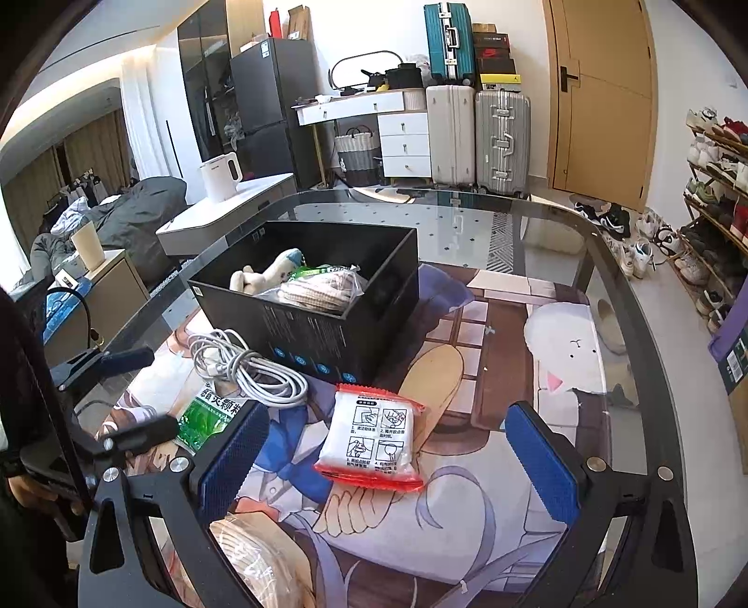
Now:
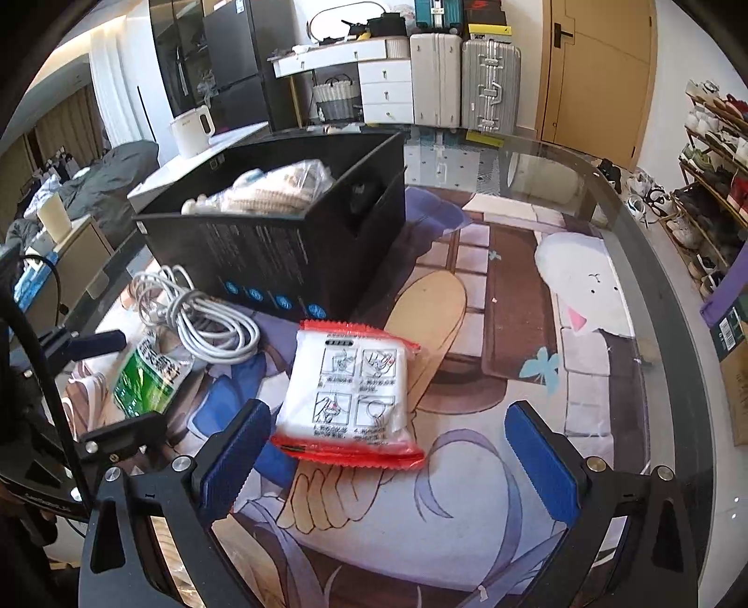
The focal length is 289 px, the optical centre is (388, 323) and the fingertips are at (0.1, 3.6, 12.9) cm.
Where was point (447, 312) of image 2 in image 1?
[447, 379]
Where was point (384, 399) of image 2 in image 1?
[396, 442]
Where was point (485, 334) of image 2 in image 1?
[475, 396]
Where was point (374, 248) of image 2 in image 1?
[392, 327]
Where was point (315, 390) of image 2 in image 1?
[349, 434]
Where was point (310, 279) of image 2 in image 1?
[346, 356]
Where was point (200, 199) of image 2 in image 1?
[246, 269]
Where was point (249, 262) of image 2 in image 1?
[298, 338]
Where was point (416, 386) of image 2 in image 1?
[420, 434]
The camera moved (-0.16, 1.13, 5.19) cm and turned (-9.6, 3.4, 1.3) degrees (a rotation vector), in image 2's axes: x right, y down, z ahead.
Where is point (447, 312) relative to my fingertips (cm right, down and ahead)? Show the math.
In image 1: (447, 379)
Lens distortion: too large to triangulate
Estimated depth ≈ 16.1 cm
Right of the camera = (x − centre x) × depth ÷ focal length = (447 − 388) × 16.1 ÷ 289 = 3.3 cm
Down from the camera = (y − centre y) × depth ÷ focal length = (312 − 323) × 16.1 ÷ 289 = -0.6 cm
Offset = (right, down, depth) − fingertips = (3.3, -0.6, 16.1) − (0.1, 3.6, 12.9) = (3.2, -4.2, 3.2) cm
If I closed now, would that point be between the fingertips? no
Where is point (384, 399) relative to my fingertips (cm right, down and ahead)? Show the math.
In image 1: (396, 442)
Lens distortion: too large to triangulate
Estimated depth ≈ 10.6 cm
Right of the camera = (x − centre x) × depth ÷ focal length = (384 − 388) × 10.6 ÷ 289 = -0.1 cm
Down from the camera = (y − centre y) × depth ÷ focal length = (399 − 323) × 10.6 ÷ 289 = 2.8 cm
Offset = (right, down, depth) − fingertips = (-0.1, 2.8, 10.6) − (0.1, 3.6, 12.9) = (-0.2, -0.8, -2.3) cm
If I closed now, would that point be between the fingertips? maybe
